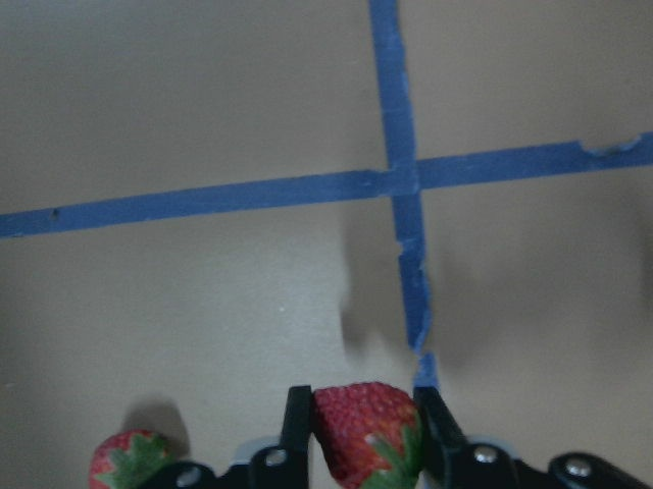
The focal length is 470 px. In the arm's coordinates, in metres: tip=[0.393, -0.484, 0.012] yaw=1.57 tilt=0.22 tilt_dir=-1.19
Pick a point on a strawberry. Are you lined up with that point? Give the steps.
Strawberry: at (365, 423)
Spot straight below the gripper: (371, 388)
Offset right in the picture ≈ 0.005 m
Offset up in the picture ≈ 0.018 m (measured parallel to the ground, though from here the point appears below the landing spot)
Picture right, in the arm's axes = (cos(yaw), sin(yaw)) = (cos(1.57), sin(1.57)) = (0.001, 1.000)
Picture up, in the arm's axes = (-sin(yaw), cos(yaw)) = (-1.000, 0.001)
Move = offset right · picture right + offset up · picture up = 0.005 · (0.001, 1.000) + 0.018 · (-1.000, 0.001) = (-0.018, 0.005) m
Goal = tip + move = (0.393, -0.484) + (-0.018, 0.005) = (0.375, -0.479) m
Length of the move = √((-0.018)² + 0.005²) = 0.019 m
Lined up (within 0.02 m)? 0.019 < 0.02, so yes
